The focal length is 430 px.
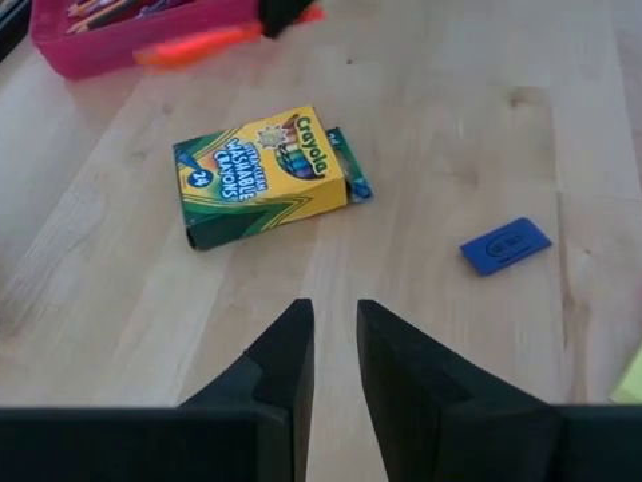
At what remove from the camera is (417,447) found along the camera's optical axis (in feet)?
0.222

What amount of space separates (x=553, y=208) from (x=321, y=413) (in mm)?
181

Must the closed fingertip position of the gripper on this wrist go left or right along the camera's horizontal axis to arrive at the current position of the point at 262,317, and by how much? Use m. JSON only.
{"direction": "left", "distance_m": 0.036}

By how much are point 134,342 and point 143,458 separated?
8.76 inches

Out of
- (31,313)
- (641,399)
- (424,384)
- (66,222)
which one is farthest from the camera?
(66,222)

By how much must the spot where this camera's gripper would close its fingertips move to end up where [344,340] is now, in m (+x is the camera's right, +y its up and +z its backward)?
(0.008, -0.033, -0.120)

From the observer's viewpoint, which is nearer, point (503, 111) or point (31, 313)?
point (31, 313)

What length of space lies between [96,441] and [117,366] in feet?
0.725

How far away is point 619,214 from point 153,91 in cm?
34.5

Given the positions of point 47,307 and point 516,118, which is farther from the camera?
point 516,118

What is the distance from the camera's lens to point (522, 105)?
0.314 meters

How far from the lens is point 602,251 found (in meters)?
0.248

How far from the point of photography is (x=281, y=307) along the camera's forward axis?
24.2 centimetres

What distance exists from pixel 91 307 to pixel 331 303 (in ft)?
0.466

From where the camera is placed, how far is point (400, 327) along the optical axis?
8.8cm

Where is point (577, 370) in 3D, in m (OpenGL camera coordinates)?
(0.123, -0.062, -0.214)

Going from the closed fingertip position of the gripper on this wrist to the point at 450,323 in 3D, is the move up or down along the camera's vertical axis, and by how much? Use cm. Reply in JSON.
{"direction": "down", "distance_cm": 2.3}

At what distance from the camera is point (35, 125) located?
1.122ft

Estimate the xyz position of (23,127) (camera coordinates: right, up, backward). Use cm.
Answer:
(-24.5, 9.3, -34.1)

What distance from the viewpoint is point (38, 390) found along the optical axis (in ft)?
0.733

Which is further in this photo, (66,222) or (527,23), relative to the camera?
(527,23)

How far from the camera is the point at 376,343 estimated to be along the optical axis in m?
0.086

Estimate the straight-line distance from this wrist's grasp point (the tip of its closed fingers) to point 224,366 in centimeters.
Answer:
13.6

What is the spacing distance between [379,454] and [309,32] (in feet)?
1.103

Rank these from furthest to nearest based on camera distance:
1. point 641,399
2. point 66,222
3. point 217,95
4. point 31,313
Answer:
point 217,95 → point 66,222 → point 31,313 → point 641,399

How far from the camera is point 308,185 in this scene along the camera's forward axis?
25.3cm

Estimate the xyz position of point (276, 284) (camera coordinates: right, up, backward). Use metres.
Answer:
(-0.026, -0.025, -0.250)
